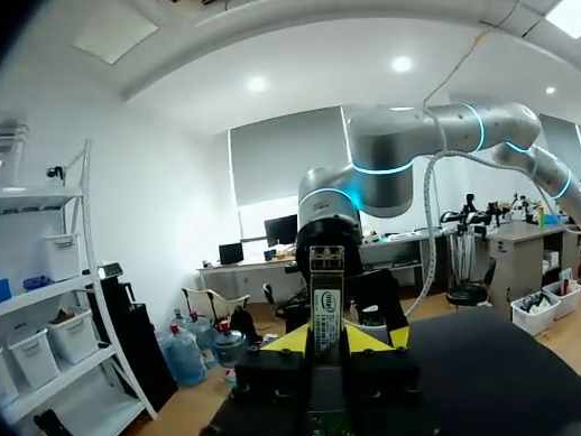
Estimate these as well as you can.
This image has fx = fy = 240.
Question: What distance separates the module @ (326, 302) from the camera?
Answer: 0.3 ft.

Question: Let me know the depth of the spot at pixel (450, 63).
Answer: 5.4 ft.

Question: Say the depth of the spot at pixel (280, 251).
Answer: 9.0 ft.

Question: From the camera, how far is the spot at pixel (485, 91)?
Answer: 6.4 ft.

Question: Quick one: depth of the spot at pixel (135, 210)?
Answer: 6.1 ft.

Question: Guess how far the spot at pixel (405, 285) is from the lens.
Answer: 8.6 ft.

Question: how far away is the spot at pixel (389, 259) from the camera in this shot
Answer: 8.6 ft.

